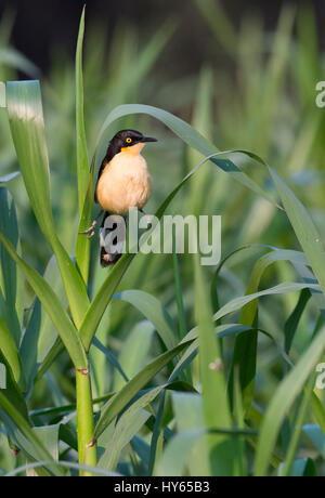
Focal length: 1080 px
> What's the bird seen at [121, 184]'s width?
0.07 meters or so.
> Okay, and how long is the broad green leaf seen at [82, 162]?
Maybe 0.33 meters.
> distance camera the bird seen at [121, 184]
1.33 meters from the camera.
